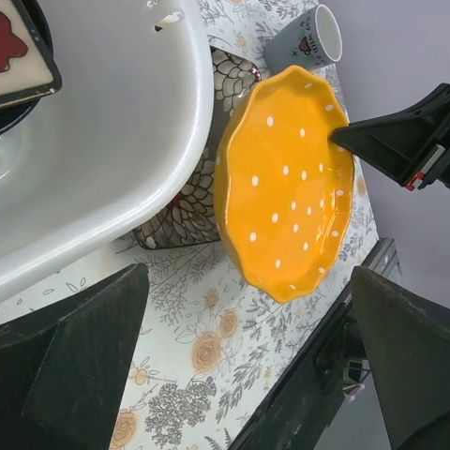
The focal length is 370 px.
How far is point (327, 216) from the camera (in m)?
0.379
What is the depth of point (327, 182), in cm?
37.3
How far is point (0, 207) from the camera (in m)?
0.236
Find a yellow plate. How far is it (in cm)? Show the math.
Pixel: (283, 180)
Edge pixels: (275, 299), (292, 67)
Span in pixels = √((292 − 275)² + (299 − 67)²) = 233 px
Real span ≈ 18.1 cm
Depth = focal length × real span / span in pixels = 370 × 18.1 / 233 = 28.7 cm
